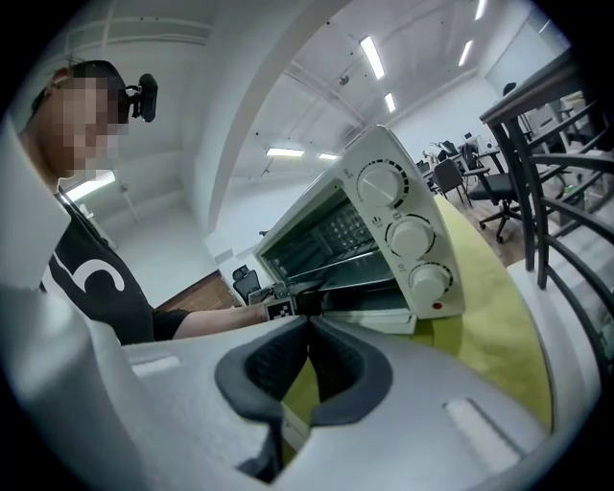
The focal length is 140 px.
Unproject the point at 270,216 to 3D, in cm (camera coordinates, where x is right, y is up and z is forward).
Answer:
(-102.1, 78.6, 382.2)

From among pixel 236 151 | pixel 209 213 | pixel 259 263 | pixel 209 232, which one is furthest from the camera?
pixel 209 232

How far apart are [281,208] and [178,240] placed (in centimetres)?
274.3

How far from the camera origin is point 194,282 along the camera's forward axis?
2.28 metres

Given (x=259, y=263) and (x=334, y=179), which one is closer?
(x=334, y=179)

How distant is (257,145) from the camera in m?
2.81

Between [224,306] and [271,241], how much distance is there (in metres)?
2.97

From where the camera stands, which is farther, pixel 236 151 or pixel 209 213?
pixel 209 213

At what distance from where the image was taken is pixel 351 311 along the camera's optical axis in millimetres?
283

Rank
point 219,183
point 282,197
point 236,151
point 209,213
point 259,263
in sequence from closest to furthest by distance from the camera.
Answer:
point 259,263
point 236,151
point 219,183
point 209,213
point 282,197

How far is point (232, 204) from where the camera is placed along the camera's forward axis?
3243 mm

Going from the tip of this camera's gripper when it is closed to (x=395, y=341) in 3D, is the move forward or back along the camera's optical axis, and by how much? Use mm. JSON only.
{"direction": "back", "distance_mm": 43}

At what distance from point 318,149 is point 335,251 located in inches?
197.32

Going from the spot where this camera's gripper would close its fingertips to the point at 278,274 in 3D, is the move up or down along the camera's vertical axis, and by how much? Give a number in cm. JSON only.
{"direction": "down", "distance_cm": 3.7}

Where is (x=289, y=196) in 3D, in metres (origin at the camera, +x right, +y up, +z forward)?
(-0.592, 1.582, 4.506)

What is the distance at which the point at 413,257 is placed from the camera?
0.14 m

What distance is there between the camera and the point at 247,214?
11.171 feet

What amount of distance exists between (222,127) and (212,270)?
8.186 feet

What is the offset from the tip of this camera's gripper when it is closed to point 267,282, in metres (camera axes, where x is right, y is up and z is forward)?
(-0.920, -0.805, 3.086)

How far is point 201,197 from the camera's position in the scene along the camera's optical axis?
76.84 inches

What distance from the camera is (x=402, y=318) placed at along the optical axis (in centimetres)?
19.0

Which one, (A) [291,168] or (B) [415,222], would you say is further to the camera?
(A) [291,168]

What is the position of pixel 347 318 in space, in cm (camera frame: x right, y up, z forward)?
(8.3, -15.2, 27.3)

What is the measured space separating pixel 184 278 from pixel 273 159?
3.56 m

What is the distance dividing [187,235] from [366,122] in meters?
6.14

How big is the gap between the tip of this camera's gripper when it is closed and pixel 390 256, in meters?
0.13

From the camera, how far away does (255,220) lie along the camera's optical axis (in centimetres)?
351.9
